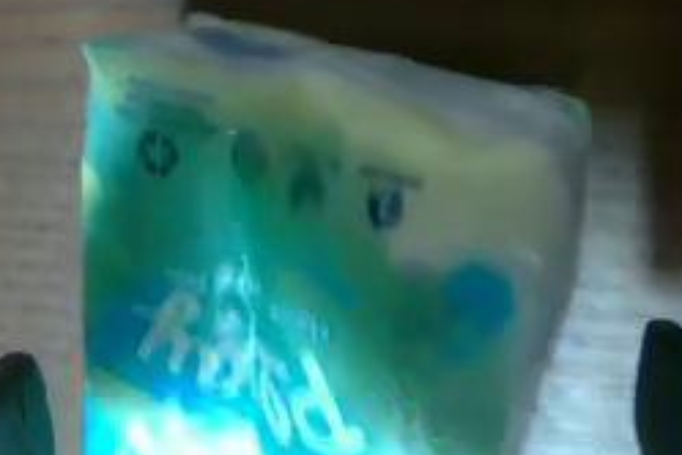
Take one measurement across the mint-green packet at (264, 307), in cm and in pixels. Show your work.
True size ~ 4.8 cm
Endpoints: (85, 306), (550, 309)
Apparent size = sqrt((550 - 85)**2 + (309 - 306)**2) = 465 px
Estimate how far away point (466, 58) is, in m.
0.106
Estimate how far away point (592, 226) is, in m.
0.108
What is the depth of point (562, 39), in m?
0.103
